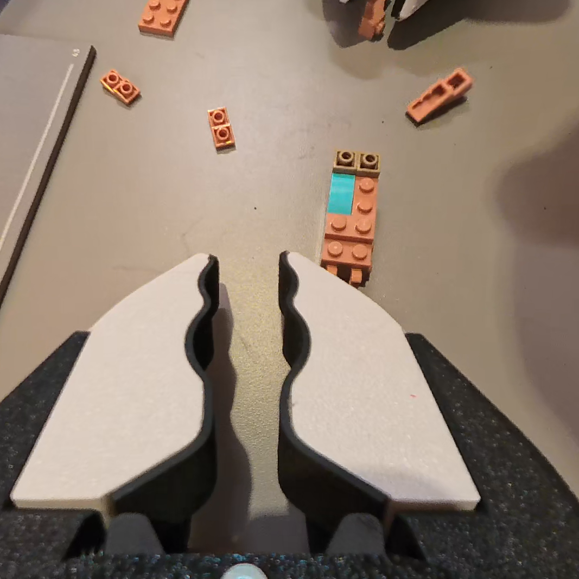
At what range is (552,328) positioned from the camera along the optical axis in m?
0.16

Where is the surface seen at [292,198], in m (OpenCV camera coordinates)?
(0.000, -0.034, 0.168)

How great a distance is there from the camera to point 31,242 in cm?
15.8

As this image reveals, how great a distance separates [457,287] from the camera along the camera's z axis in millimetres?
159

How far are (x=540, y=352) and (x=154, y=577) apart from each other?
143 millimetres

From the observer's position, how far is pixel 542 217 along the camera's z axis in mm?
168

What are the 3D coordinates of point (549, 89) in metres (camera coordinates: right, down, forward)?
(0.102, -0.079, 0.186)

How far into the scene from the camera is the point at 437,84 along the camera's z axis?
0.18m

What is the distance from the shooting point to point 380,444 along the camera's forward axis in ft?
0.23

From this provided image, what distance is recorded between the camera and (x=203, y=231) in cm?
16.2

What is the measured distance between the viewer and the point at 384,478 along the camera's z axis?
0.07m

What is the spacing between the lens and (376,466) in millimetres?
68

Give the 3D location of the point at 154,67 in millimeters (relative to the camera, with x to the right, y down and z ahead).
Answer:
(-59, -95, 185)
